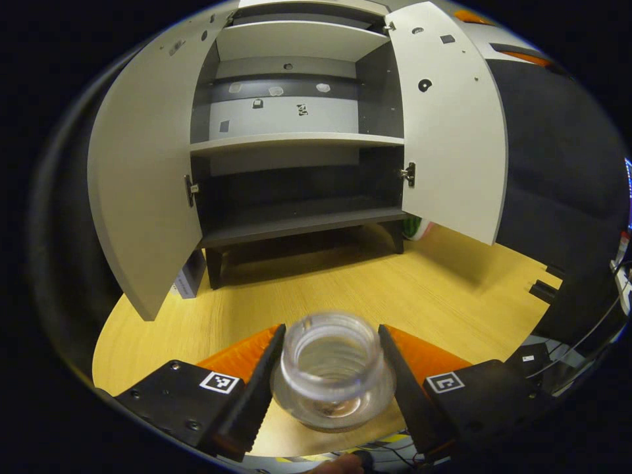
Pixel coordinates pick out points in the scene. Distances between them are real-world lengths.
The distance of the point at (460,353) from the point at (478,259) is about 351 millimeters.
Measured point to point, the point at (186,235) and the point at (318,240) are 389 millimeters apart.
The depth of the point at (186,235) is 272 millimeters.
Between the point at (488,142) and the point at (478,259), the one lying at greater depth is the point at (478,259).
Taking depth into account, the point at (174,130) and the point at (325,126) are 501 millimeters apart.
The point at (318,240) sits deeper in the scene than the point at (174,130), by 399 millimeters.
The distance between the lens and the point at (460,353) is 202 millimeters.
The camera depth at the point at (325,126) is 585 millimeters.
